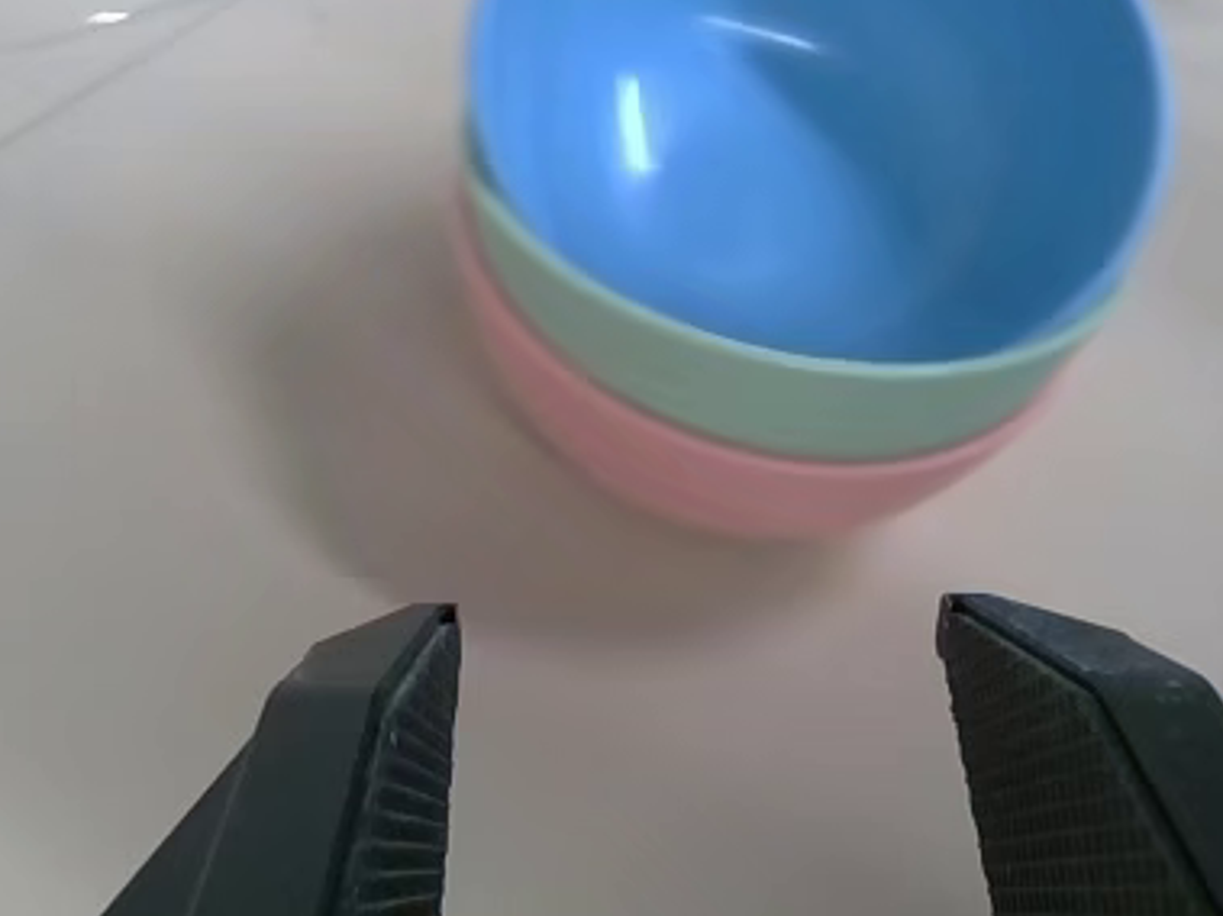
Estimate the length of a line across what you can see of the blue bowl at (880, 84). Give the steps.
Physical size: about 13.1 cm
Edges: (479, 4), (1169, 142)
Apparent size = sqrt((1169 - 479)^2 + (142 - 4)^2) = 704 px
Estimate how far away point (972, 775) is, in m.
0.099
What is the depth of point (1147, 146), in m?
0.238
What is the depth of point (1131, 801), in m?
0.069
